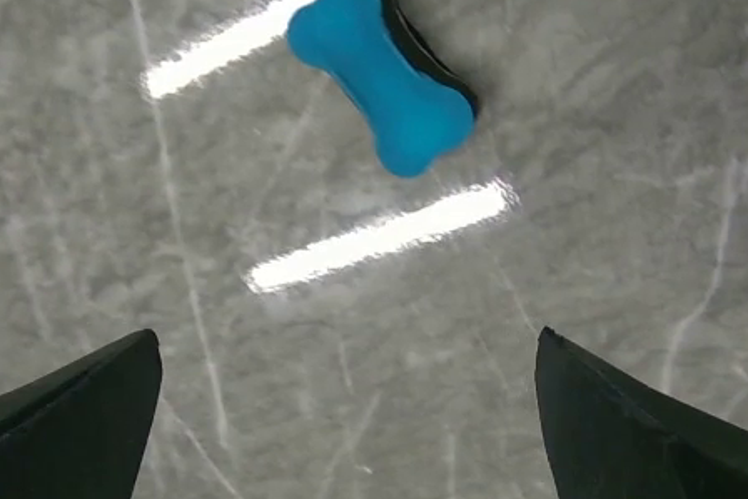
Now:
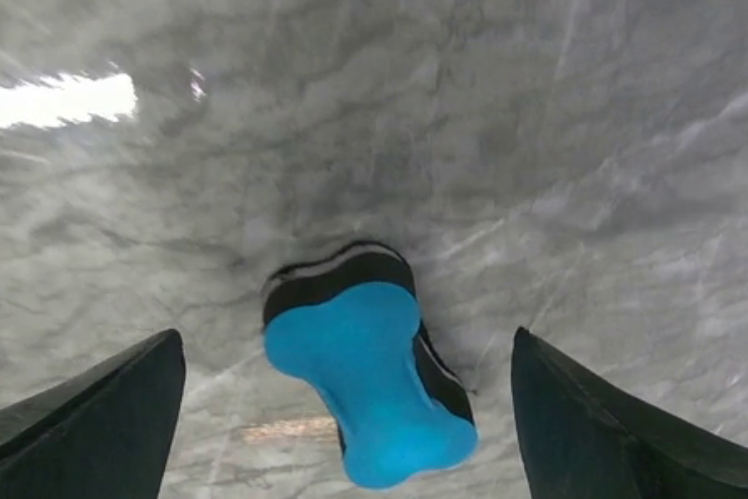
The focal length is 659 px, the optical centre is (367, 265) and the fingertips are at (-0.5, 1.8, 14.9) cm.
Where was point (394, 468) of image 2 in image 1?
[416, 149]
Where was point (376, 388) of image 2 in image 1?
[370, 62]
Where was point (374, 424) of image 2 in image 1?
[382, 100]
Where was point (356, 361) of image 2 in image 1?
[349, 40]
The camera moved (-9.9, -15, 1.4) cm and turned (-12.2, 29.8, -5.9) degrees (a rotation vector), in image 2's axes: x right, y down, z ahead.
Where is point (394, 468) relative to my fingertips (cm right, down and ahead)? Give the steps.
Match in image 1: (416, 149)
Lens distortion: small
With the camera's turn undone = (416, 149) rotated by (12.2, -29.8, 5.9) degrees = (65, -41)
Parallax in y = -41 - 468 = -509 px
Pixels from centre = -41 - 265 = -306 px
Depth = (focal length * move down - pixels from centre * move ahead) / parallax = (659 * (-15) - (-306) * 1.4) / (-509) = (-9885 - (-428.4)) / (-509) = -9456.6 / (-509) = 18.6 cm
Right of the camera = (x - centre x) * depth / focal length = (394 - 367) * 18.6 / 659 = 0.8 cm
Down from the camera = (y - centre y) * depth / focal length = (468 - 265) * 18.6 / 659 = 5.7 cm
Offset = (right, down, depth) - fingertips = (0.8, 5.7, 18.6) - (-0.5, 1.8, 14.9) = (1.3, 3.9, 3.7) cm
Would closing now pinch that exact spot? no
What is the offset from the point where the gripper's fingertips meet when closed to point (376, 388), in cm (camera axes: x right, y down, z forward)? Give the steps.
Match in image 1: (370, 62)
Lens distortion: small
With the camera's turn undone = (370, 62) rotated by (12.2, -29.8, 5.9) degrees = (9, -172)
Parallax in y = -172 - 388 = -560 px
Pixels from centre = -172 - 265 = -437 px
Depth = (focal length * move down - pixels from centre * move ahead) / parallax = (659 * (-15) - (-437) * 1.4) / (-560) = (-9885 - (-611.8)) / (-560) = -9273.2 / (-560) = 16.6 cm
Right of the camera = (x - centre x) * depth / focal length = (376 - 367) * 16.6 / 659 = 0.2 cm
Down from the camera = (y - centre y) * depth / focal length = (388 - 265) * 16.6 / 659 = 3.1 cm
Offset = (right, down, depth) - fingertips = (0.2, 3.1, 16.6) - (-0.5, 1.8, 14.9) = (0.7, 1.3, 1.7) cm
Would closing now pinch that exact spot? no
